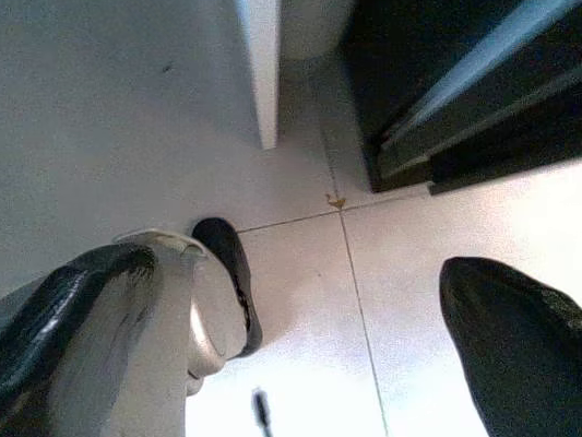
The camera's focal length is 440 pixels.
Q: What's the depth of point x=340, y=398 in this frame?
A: 625 millimeters
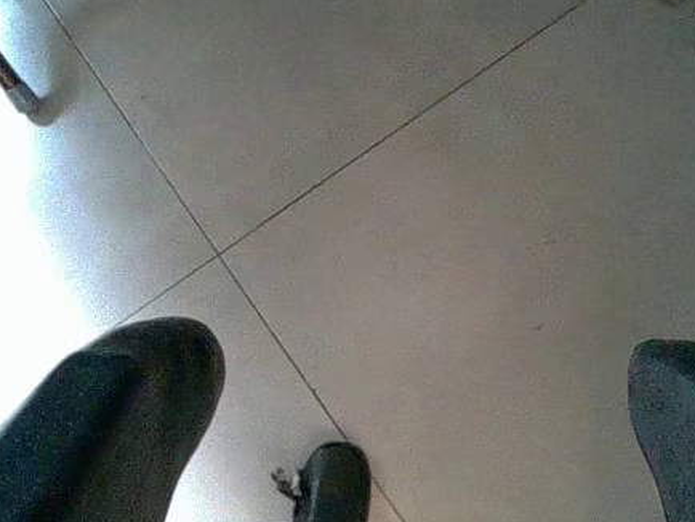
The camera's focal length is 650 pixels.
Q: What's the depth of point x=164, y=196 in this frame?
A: 661 millimeters
